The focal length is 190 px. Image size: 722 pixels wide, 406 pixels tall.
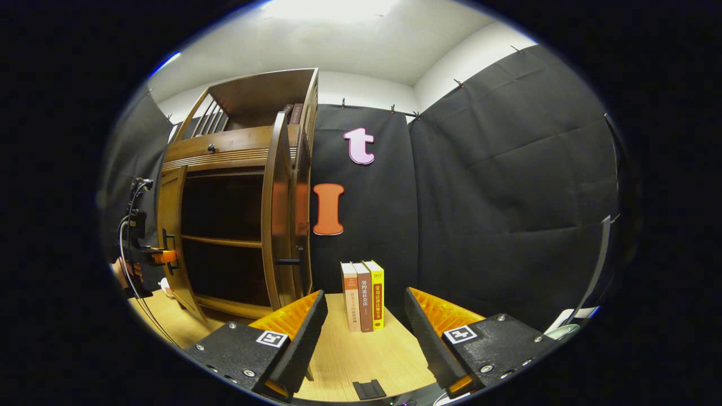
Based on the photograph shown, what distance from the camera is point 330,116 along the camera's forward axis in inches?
43.94

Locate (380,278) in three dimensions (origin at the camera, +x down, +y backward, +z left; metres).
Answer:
(0.249, -0.515, -0.056)

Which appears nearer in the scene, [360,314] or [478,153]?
[360,314]

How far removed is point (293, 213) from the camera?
0.456 m

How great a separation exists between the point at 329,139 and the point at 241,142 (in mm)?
727

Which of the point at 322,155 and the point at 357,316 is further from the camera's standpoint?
the point at 322,155

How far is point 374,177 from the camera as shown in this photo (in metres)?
1.091

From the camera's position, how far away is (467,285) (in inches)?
26.28

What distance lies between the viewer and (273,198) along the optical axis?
7.35 inches

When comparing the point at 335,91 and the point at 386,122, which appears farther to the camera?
the point at 335,91

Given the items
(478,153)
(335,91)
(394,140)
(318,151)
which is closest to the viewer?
(478,153)

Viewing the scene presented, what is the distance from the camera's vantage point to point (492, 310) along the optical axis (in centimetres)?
49.4

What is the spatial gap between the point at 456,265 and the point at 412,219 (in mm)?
422

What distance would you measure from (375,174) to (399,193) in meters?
0.197

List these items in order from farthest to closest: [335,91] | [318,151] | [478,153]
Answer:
[335,91] > [318,151] > [478,153]

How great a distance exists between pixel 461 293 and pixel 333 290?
702 millimetres

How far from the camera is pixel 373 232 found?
1035 mm

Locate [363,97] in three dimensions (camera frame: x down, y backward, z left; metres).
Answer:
(-1.475, -1.768, -0.013)

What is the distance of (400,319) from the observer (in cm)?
94.0

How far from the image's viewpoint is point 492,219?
0.621 metres

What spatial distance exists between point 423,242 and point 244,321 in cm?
102.1

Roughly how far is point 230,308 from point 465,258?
98.0cm

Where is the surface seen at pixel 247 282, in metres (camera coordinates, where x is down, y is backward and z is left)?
(0.431, -0.695, 0.576)
